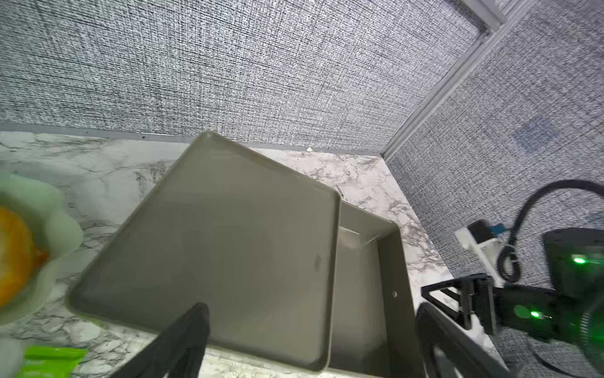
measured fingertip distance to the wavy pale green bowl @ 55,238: 38 cm
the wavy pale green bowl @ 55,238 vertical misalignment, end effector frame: 9 cm down
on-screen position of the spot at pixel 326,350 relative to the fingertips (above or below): below
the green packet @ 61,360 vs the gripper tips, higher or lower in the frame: lower
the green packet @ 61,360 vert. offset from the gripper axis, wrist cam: 19 cm down
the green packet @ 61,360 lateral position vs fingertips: 29 cm left
